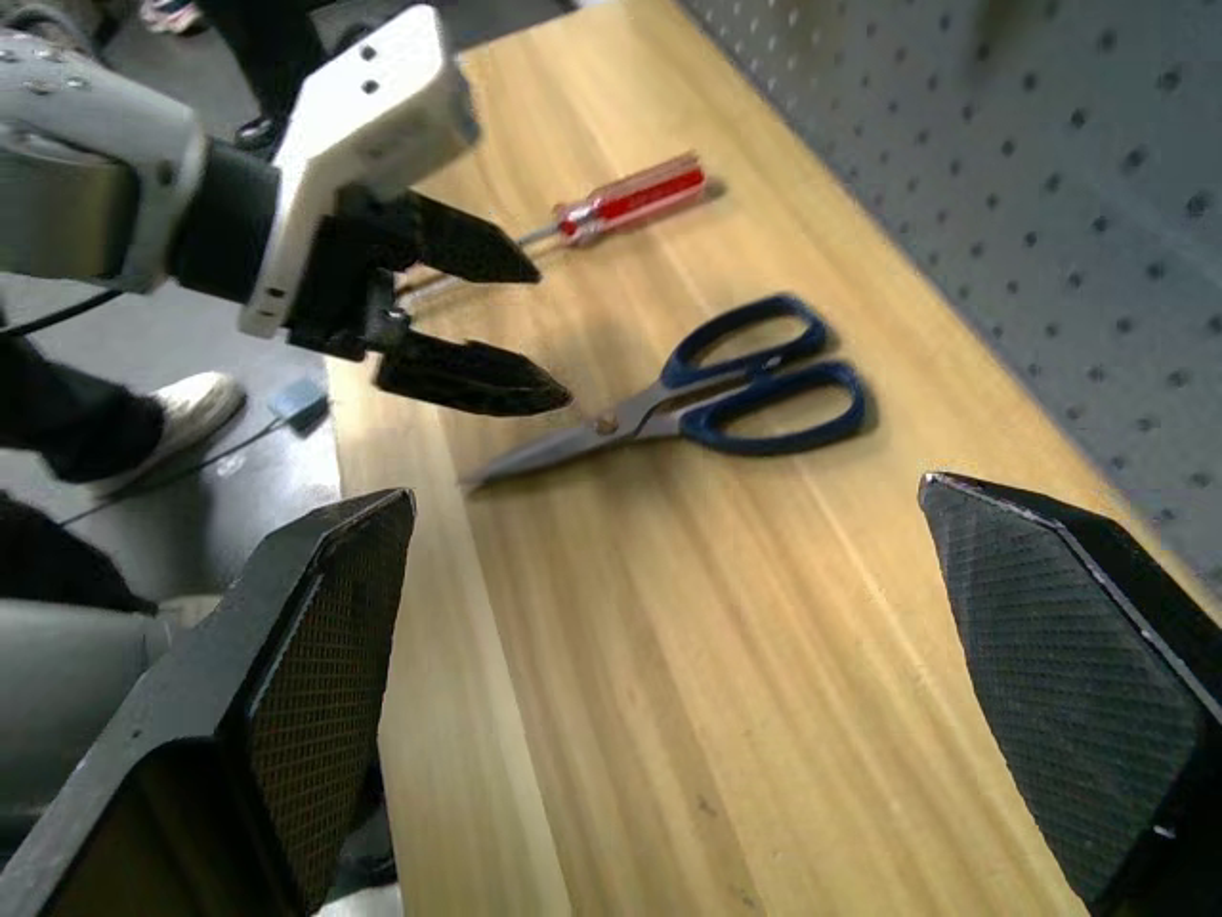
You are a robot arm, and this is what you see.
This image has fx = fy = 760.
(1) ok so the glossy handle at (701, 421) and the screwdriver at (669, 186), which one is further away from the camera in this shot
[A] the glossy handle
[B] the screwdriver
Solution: B
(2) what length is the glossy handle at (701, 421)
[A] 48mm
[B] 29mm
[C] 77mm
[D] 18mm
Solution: C
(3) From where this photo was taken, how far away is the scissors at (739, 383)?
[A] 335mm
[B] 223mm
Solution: A
